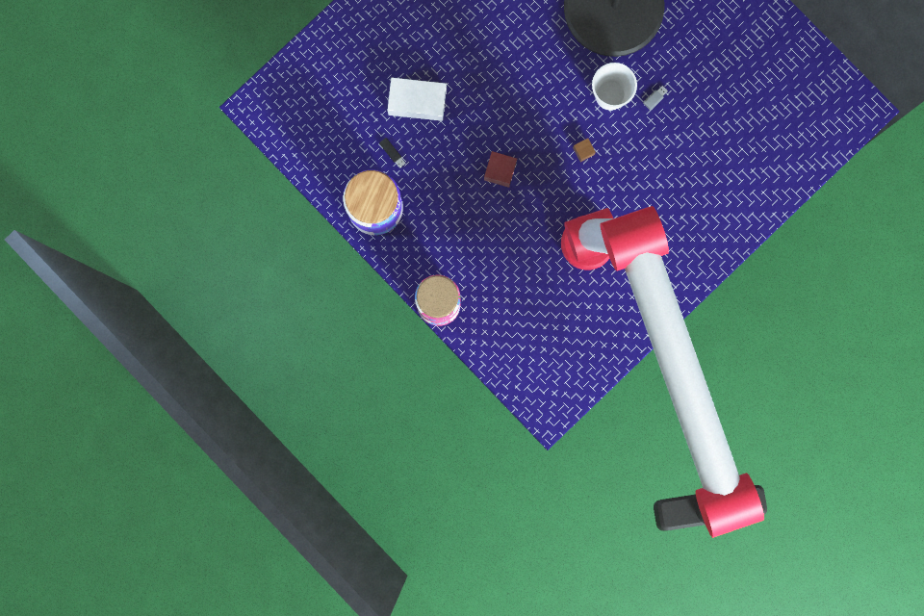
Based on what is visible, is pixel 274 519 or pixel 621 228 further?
pixel 274 519

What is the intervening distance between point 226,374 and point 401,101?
92.9 centimetres

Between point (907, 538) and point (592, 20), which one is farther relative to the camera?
point (907, 538)

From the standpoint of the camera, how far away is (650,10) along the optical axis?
9.406ft

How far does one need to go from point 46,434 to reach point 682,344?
5.528ft

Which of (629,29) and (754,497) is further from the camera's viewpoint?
(629,29)

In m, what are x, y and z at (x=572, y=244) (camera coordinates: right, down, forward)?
(0.165, -0.094, 2.734)

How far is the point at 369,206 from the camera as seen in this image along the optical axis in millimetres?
2724

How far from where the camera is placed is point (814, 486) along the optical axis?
3.539m

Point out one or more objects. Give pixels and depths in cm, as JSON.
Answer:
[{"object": "USB stick", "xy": [654, 98], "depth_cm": 286.5}]

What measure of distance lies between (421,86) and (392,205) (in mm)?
223

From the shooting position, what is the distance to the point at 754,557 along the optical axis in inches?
138.91

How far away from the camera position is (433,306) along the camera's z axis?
2695 millimetres

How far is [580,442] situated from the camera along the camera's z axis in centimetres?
354.6

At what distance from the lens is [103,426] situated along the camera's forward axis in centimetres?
354.8

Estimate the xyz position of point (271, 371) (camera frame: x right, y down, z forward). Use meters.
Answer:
(-0.371, 0.123, 3.557)

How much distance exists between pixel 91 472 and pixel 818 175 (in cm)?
153.9

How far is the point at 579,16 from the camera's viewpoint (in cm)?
286.6
